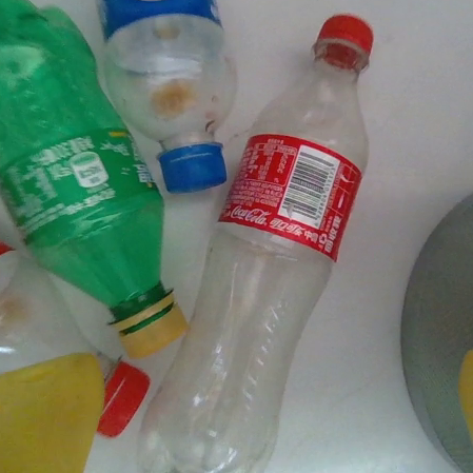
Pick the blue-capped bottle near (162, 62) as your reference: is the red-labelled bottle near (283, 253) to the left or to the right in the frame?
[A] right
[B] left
[A] right

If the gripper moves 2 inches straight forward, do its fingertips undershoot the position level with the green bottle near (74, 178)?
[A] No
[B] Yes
[B] Yes

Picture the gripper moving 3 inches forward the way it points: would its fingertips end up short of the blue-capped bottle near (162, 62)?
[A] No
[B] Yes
[B] Yes

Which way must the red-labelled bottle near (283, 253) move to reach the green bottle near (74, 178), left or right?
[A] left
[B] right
[A] left

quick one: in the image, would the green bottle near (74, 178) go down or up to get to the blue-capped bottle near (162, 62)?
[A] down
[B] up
[B] up

